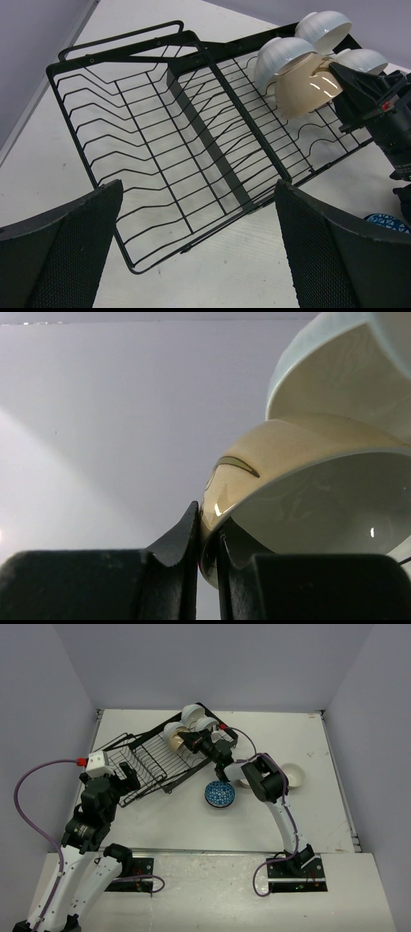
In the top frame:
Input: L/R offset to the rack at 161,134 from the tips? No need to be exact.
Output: left by 73 millimetres
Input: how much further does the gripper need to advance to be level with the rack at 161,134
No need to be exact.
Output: 237 millimetres
